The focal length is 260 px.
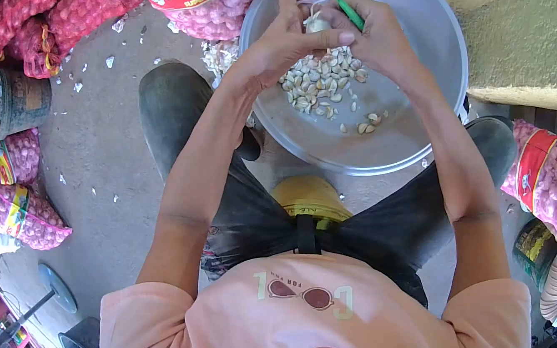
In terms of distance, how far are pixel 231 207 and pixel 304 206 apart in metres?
0.186

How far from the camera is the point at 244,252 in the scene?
0.435 m

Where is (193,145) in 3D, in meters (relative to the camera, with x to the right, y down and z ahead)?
(-0.099, -0.032, 0.287)

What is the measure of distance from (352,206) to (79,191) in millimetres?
1150

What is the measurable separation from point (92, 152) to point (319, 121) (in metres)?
0.900

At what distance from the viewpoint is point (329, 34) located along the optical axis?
238 mm

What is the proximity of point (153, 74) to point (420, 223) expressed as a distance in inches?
17.82

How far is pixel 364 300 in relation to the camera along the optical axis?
21.1 centimetres

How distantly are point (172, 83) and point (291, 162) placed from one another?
52.4 centimetres

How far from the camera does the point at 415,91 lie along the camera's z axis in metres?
0.242

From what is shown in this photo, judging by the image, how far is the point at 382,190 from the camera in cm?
81.4

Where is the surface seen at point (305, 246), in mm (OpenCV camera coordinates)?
(37, 102, 353)

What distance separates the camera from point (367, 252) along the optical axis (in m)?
0.412

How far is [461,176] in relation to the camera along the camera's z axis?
253 millimetres

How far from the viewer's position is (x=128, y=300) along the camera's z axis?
7.46 inches

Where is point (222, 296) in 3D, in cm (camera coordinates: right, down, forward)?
(-5.1, 10.9, 20.7)

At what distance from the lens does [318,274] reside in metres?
0.249

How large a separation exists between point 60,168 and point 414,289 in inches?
54.60
